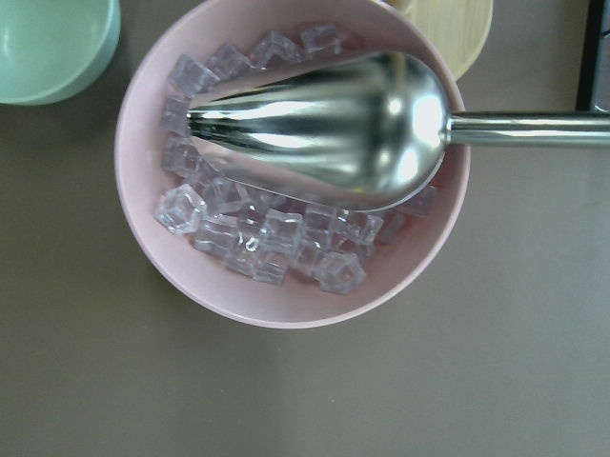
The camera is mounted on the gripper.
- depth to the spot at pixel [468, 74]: 34.5 cm
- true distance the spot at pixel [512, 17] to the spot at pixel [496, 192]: 13.8 cm
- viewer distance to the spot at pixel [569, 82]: 34.3 cm
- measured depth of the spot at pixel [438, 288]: 34.2 cm
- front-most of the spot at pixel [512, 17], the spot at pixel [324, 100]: the spot at pixel [324, 100]
